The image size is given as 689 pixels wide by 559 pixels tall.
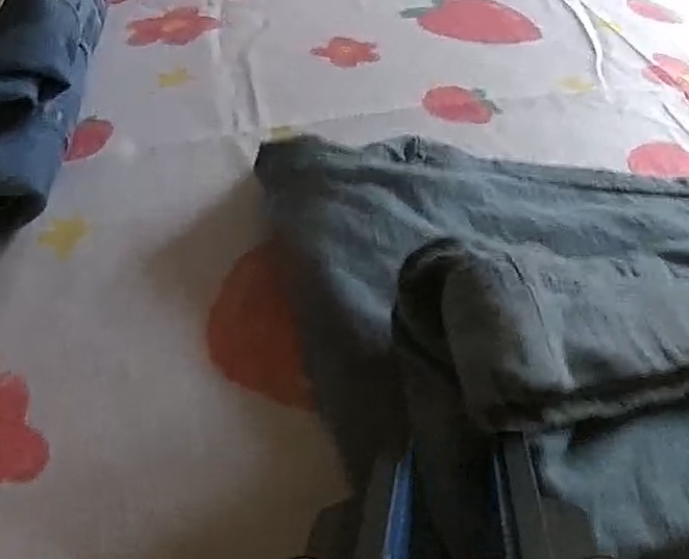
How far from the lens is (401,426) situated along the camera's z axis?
157 millimetres

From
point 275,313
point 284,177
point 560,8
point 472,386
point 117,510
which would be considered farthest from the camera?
point 560,8

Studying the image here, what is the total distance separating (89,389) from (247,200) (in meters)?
0.091

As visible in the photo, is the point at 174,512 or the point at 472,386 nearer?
the point at 472,386

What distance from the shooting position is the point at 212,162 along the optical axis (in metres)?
0.241

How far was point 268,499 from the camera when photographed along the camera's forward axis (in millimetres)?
147

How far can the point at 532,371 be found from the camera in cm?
11.7

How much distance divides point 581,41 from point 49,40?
0.978 ft

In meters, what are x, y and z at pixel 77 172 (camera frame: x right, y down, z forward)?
(-0.106, -0.042, 0.235)

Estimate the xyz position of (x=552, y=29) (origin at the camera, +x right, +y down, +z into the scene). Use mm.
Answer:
(124, -156, 360)

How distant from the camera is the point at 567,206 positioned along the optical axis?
214 mm

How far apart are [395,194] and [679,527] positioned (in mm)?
128

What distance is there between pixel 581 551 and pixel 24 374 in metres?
0.155

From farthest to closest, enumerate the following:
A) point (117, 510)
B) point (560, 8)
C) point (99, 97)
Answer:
point (560, 8) > point (99, 97) > point (117, 510)

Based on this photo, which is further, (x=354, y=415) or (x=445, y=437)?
(x=354, y=415)

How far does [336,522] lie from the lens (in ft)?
0.302

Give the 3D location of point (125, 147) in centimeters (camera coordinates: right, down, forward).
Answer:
(-9.0, -5.3, 24.8)

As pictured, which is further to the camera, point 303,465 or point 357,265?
point 357,265

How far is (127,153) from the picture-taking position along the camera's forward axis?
0.802 ft

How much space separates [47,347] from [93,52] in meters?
0.198

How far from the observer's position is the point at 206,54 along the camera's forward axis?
12.12 inches

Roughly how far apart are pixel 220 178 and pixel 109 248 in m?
0.051

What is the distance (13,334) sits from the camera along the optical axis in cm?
17.9
